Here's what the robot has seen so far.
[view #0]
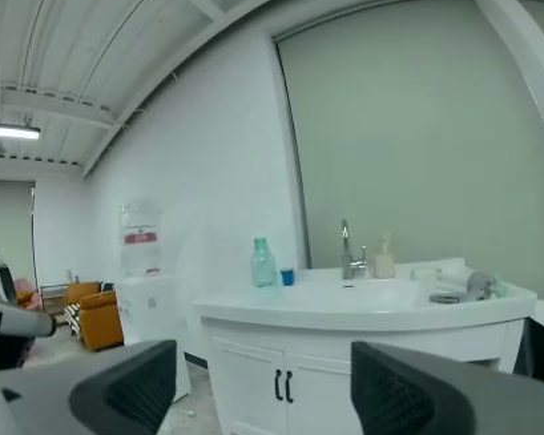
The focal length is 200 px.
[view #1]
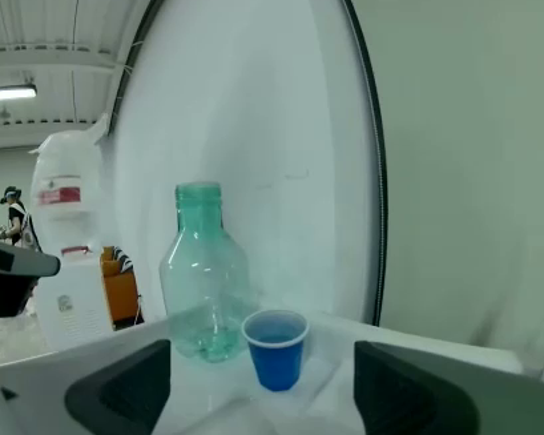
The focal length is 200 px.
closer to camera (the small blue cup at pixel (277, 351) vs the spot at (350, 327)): The small blue cup at pixel (277, 351)
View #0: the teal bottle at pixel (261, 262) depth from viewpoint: 37.6 in
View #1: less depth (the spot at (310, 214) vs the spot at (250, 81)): The spot at (310, 214)
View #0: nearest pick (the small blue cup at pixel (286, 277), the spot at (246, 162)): The small blue cup at pixel (286, 277)
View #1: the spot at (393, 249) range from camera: 12.3 in
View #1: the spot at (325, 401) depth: 6.3 in
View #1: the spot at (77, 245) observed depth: 22.1 in
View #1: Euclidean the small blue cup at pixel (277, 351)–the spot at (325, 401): 3.2 in
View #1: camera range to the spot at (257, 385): 7.5 in
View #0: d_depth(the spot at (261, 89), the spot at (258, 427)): 26.9 in
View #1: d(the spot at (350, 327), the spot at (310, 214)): 6.3 in
